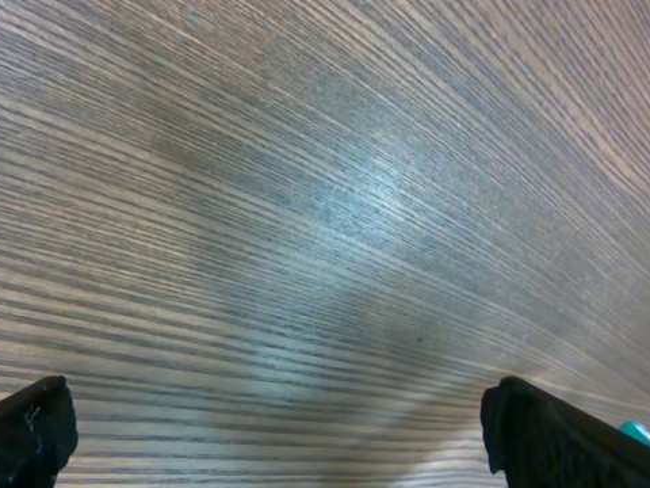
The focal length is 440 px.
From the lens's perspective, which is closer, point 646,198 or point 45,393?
point 45,393

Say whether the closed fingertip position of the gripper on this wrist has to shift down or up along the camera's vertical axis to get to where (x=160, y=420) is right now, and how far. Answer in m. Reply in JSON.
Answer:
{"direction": "down", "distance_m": 0.034}

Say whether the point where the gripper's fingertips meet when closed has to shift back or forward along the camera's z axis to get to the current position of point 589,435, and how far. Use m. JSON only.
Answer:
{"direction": "back", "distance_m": 0.023}

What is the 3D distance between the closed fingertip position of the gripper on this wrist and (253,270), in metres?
0.07

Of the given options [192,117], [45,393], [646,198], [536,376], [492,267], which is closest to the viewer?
[45,393]

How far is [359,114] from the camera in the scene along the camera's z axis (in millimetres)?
148

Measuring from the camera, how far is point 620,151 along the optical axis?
231mm

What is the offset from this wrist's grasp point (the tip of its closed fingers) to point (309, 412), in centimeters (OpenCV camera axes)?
(0.2, 4.4, 10.8)

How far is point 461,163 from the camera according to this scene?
0.18 meters

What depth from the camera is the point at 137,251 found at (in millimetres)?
130

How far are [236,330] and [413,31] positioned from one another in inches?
4.70

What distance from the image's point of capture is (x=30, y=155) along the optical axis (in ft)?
0.35

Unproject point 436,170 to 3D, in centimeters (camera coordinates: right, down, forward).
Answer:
(4.3, -2.9, 17.6)

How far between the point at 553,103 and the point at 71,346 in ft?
0.68

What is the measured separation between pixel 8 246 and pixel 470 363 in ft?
0.74

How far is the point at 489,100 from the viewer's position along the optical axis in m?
0.17

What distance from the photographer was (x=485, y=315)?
0.776 feet

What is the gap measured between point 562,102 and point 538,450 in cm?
16.0

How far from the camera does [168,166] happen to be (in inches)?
4.88

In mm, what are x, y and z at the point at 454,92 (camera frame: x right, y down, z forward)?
(47, -55, 164)

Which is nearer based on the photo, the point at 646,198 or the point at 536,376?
the point at 646,198

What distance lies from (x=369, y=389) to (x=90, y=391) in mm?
127

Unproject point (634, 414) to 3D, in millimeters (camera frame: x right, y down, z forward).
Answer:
(281, 155, 425)

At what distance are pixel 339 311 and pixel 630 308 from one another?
0.24 meters

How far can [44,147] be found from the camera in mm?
106

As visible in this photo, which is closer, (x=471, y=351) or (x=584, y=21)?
(x=584, y=21)

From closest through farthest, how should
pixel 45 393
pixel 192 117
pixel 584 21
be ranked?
pixel 45 393 → pixel 192 117 → pixel 584 21
